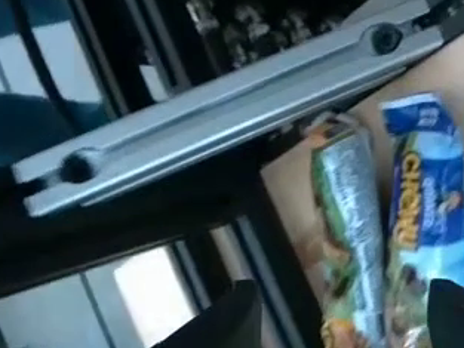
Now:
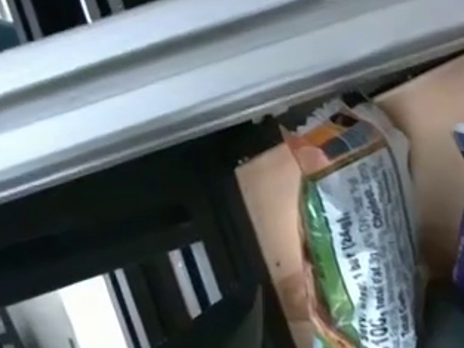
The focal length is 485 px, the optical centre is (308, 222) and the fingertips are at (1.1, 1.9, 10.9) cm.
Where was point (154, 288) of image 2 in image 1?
[206, 255]
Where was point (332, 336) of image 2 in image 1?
[336, 254]
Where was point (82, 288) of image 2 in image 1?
[146, 260]
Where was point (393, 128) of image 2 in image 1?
[360, 125]
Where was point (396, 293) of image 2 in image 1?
[368, 213]
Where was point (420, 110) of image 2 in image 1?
[371, 115]
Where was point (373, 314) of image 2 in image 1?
[357, 224]
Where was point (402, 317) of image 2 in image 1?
[373, 228]
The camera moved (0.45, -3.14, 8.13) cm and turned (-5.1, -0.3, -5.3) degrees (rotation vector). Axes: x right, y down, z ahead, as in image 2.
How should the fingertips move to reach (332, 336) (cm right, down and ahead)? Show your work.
In image 1: (336, 254)
Lens distortion: small
Corrected for the turn = (336, 254) rotated by (5.1, 0.3, 5.3) degrees = (337, 213)
Parallax in y = 213 - 336 = -123 px
Pixels from centre = 213 - 222 = -9 px
Depth = (focal length * move down - pixels from centre * move ahead) / parallax = (485 * (-3.14) - (-9) * 8.13) / (-123) = (-1522.9 - (-73.17)) / (-123) = -1449.73 / (-123) = 11.8 cm
Right of the camera = (x - centre x) * depth / focal length = (332 - 308) * 11.8 / 485 = 0.6 cm
Down from the camera = (y - centre y) * depth / focal length = (336 - 222) * 11.8 / 485 = 2.8 cm
Offset = (right, down, depth) - fingertips = (0.6, 2.8, 11.8) - (1.1, 1.9, 10.9) = (-0.5, 0.9, 0.9) cm
Is that point where the fingertips would close? maybe
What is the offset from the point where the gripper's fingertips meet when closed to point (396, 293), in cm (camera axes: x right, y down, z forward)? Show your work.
In image 1: (368, 213)
Lens distortion: small
Corrected for the turn = (368, 213) rotated by (5.1, 0.3, 5.3) degrees = (373, 175)
Parallax in y = 175 - 293 = -118 px
Pixels from centre = 175 - 222 = -47 px
Depth = (focal length * move down - pixels from centre * move ahead) / parallax = (485 * (-3.14) - (-47) * 8.13) / (-118) = (-1522.9 - (-382.11)) / (-118) = -1140.79 / (-118) = 9.7 cm
Right of the camera = (x - centre x) * depth / focal length = (396 - 308) * 9.7 / 485 = 1.8 cm
Down from the camera = (y - centre y) * depth / focal length = (293 - 222) * 9.7 / 485 = 1.4 cm
Offset = (right, down, depth) - fingertips = (1.8, 1.4, 9.7) - (1.1, 1.9, 10.9) = (0.7, -0.5, -1.2) cm
Is that point where the fingertips would close? yes
